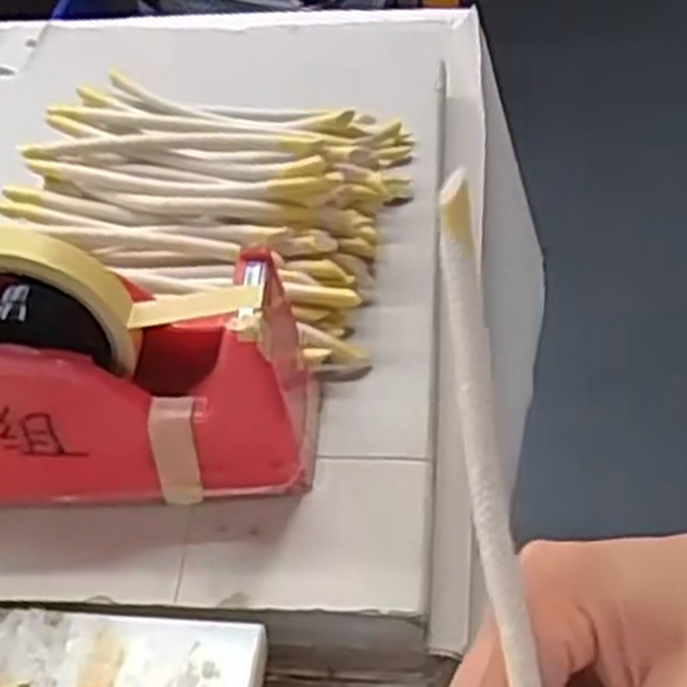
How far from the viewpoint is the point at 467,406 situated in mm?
270

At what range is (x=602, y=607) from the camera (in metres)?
0.27

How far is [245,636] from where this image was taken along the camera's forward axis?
1.286 ft

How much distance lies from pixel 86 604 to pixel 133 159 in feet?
0.82

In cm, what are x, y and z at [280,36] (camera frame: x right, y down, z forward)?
(-5.0, -24.0, 79.1)

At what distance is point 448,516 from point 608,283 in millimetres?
1712

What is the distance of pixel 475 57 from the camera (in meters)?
0.77

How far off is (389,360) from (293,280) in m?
0.06

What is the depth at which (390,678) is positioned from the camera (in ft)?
1.41

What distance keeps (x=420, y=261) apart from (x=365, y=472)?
15.0 cm

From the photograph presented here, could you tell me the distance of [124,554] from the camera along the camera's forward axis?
425mm

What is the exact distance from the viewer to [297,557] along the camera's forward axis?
0.42 m

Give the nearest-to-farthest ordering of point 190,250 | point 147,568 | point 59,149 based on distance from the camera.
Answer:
point 147,568 → point 190,250 → point 59,149

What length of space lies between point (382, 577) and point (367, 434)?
7.7 cm

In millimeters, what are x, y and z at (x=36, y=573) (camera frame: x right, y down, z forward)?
(-131, 99, 420)

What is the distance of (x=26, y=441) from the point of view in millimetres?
413

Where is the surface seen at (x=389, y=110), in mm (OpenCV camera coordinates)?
(34, -172, 747)

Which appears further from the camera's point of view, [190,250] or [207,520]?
[190,250]

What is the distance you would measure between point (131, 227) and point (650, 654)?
0.35 meters

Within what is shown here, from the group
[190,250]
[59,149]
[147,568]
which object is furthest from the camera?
[59,149]

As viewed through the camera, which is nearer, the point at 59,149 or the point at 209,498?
the point at 209,498

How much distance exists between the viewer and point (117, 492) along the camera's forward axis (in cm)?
43.5
